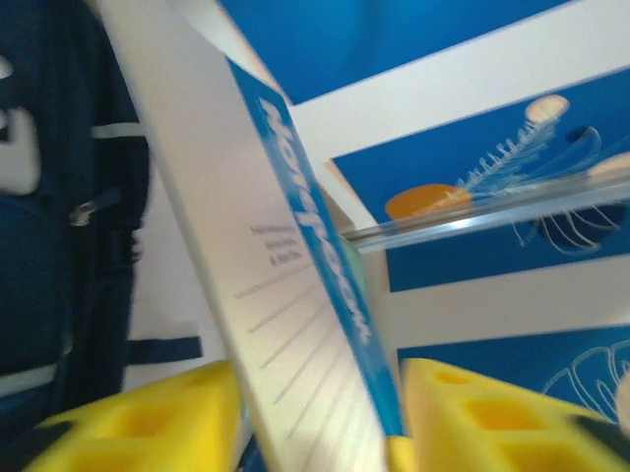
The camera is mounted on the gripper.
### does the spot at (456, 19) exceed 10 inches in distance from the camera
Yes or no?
Yes.

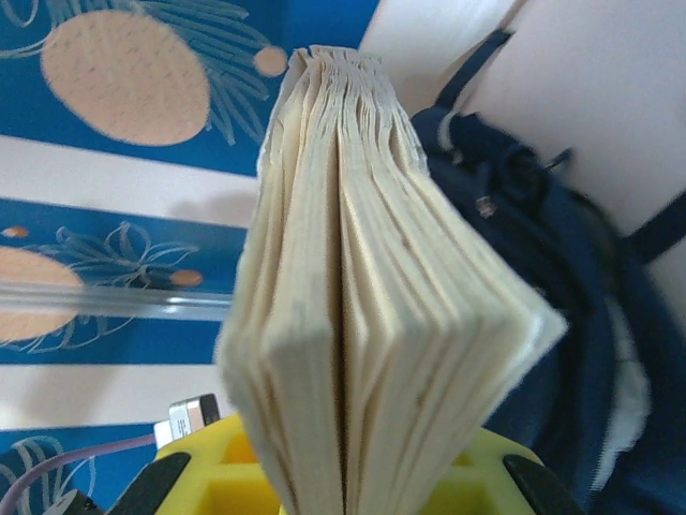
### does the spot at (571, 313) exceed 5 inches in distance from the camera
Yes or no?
Yes.

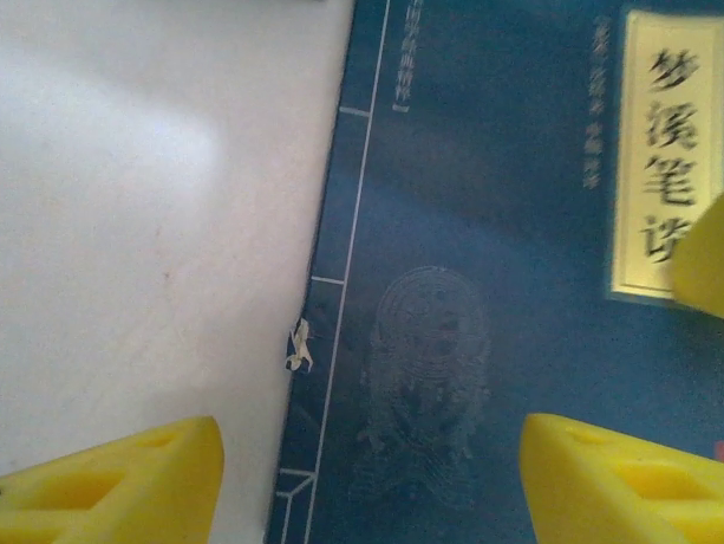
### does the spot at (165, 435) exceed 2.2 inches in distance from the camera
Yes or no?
Yes.

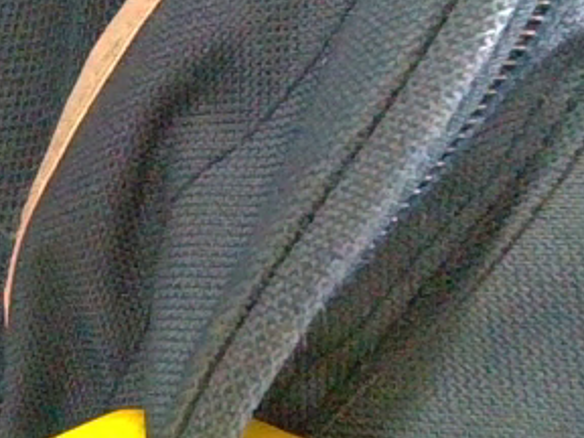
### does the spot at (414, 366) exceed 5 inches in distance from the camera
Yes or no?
No.

